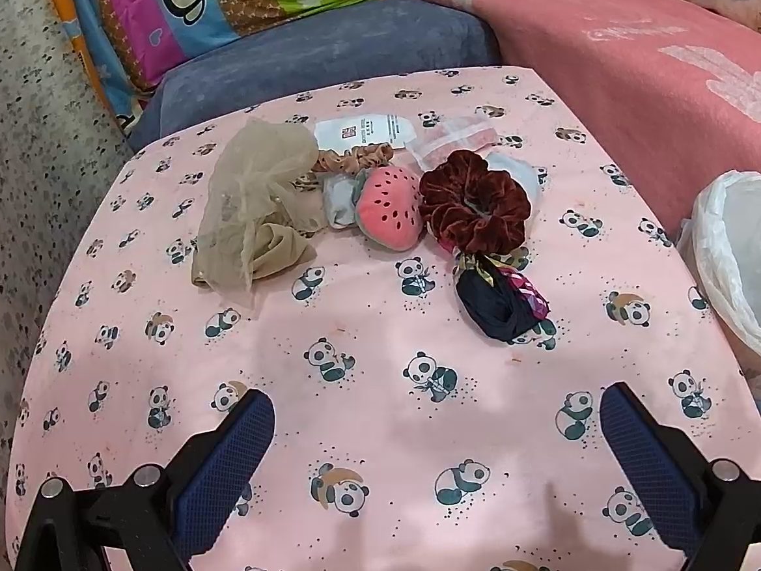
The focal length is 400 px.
Is the dark red scrunchie at column 474, row 208 too wide for gripper fingers that max out at 30 mm?
a. Yes
b. No
Answer: a
What camera-frame translation would place the tan scrunchie at column 373, row 155 exactly where the dark red scrunchie at column 474, row 208 is (left/right, up/down, forward/back)?
a. left 80 mm / up 50 mm / back 29 mm
b. right 80 mm / up 50 mm / back 29 mm
c. left 80 mm / down 50 mm / back 29 mm
d. right 80 mm / down 50 mm / back 29 mm
Answer: d
